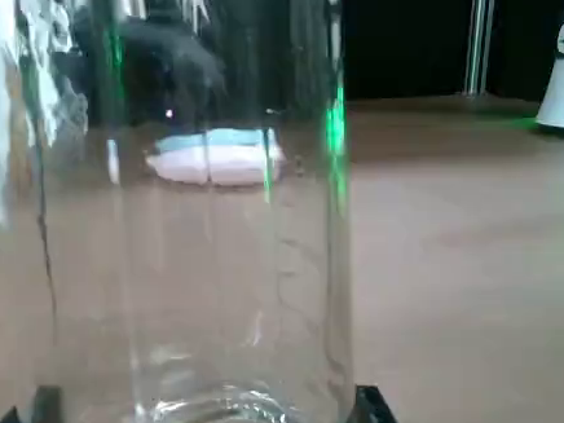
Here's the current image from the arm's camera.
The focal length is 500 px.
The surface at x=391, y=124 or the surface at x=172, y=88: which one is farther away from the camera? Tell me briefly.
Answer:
The surface at x=391, y=124, by depth.
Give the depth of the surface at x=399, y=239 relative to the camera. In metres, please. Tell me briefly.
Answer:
Depth: 0.332 m.
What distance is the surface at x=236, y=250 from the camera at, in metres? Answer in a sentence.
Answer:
It's 0.225 m away.
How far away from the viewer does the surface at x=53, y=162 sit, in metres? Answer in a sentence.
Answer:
That's 0.187 m.
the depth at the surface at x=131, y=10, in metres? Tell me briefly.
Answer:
Looks like 0.197 m.
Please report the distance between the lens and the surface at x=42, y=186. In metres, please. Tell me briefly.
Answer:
Estimated at 0.188 m.
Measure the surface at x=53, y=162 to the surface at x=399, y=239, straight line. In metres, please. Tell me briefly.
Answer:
roughly 0.221 m
